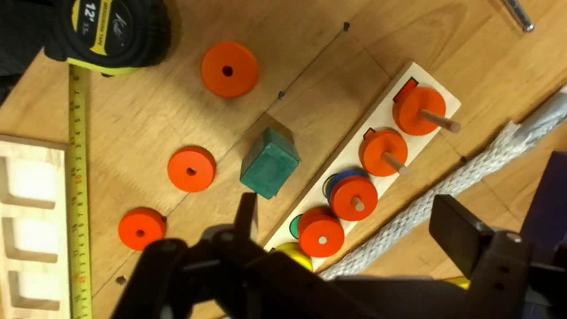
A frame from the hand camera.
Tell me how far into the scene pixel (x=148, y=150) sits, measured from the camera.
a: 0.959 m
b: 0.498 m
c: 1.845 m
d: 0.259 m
d
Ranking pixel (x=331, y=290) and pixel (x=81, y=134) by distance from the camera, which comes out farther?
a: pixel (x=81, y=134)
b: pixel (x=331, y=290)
a
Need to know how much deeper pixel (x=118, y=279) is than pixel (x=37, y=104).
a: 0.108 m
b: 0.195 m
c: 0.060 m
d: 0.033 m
c
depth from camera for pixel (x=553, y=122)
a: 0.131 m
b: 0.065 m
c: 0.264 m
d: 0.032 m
c
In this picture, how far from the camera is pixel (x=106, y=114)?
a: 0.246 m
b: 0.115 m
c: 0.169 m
a
